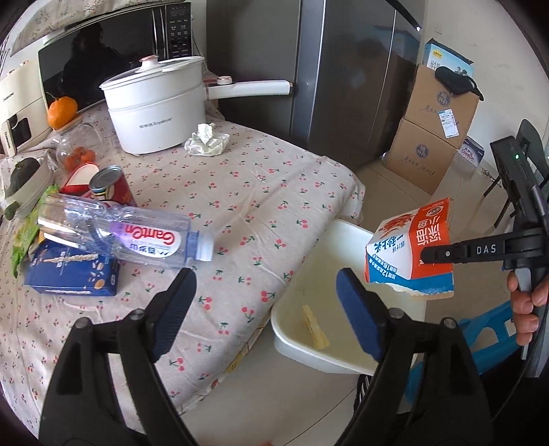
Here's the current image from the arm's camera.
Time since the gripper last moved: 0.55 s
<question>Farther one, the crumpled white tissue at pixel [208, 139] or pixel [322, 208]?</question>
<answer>The crumpled white tissue at pixel [208, 139].</answer>
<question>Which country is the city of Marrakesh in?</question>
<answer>Marrakesh is in Morocco.</answer>
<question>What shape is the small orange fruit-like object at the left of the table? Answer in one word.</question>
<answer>Round</answer>
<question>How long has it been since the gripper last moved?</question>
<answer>It has been 0.55 s since the gripper last moved.</answer>
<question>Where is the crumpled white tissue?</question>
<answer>The crumpled white tissue is on the patterned tablecloth.</answer>
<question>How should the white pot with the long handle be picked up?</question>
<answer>Grip it firmly by its long handle and keep it level so the lid doesn't slide off.</answer>
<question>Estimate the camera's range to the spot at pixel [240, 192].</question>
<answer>Approx. 30.9 cm.</answer>
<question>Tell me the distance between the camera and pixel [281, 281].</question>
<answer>Approx. 21.9 cm.</answer>
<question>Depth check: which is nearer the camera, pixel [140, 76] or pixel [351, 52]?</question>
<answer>Pixel [140, 76].</answer>
